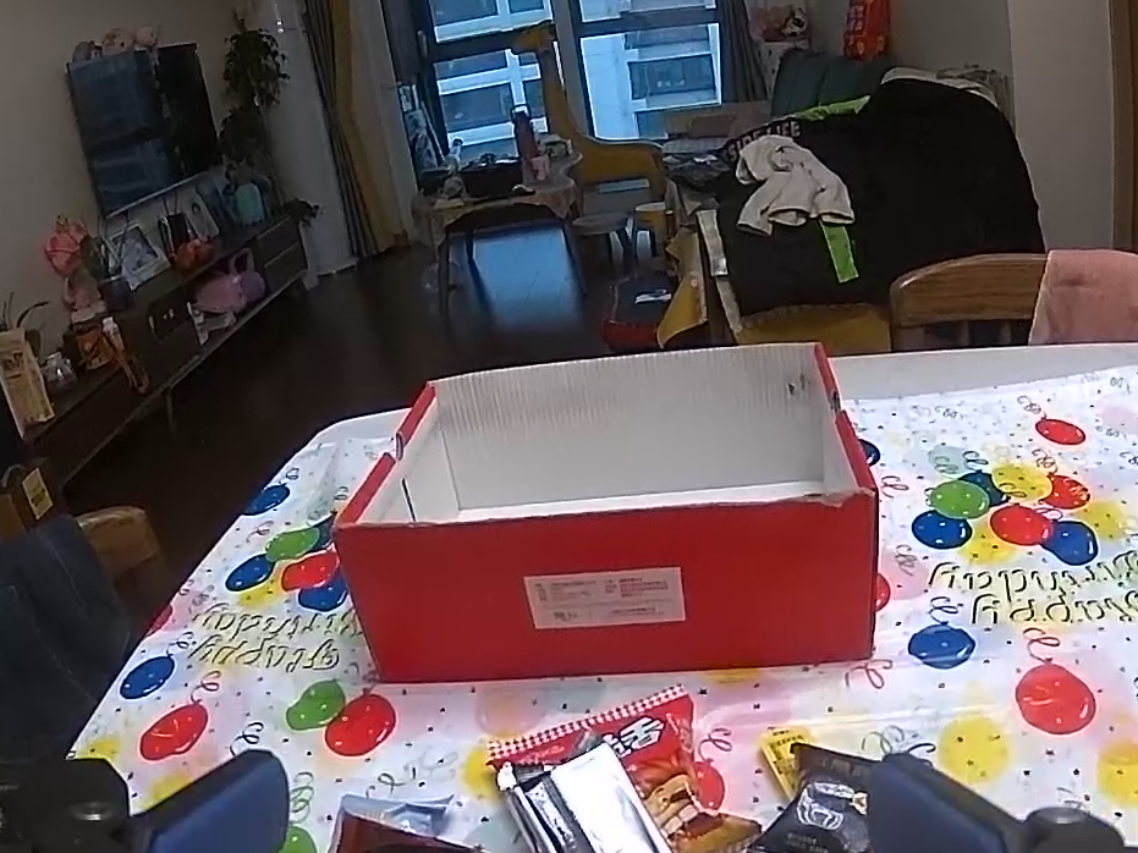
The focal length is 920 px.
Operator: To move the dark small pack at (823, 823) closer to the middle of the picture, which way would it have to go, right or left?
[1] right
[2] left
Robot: 2
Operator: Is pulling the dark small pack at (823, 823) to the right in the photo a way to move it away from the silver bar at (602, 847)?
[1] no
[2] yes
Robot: 2
